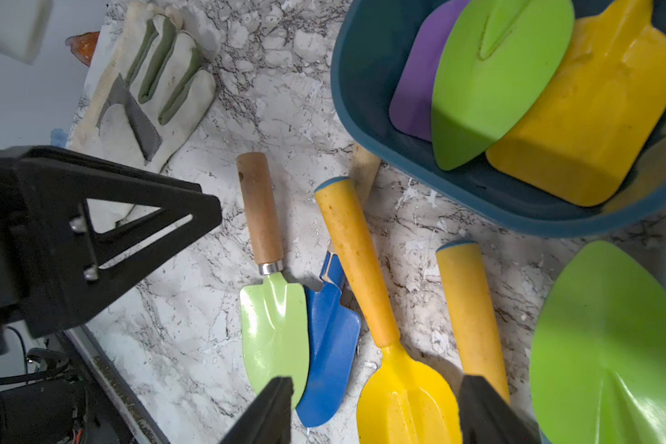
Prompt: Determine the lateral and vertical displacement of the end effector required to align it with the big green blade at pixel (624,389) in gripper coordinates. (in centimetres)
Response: right by 12; down by 4

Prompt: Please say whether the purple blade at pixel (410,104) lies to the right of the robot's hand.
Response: yes

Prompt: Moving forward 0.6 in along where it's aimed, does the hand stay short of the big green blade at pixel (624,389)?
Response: yes

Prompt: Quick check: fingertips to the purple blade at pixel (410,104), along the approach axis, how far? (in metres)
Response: 0.15

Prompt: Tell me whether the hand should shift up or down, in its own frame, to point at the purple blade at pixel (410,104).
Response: up

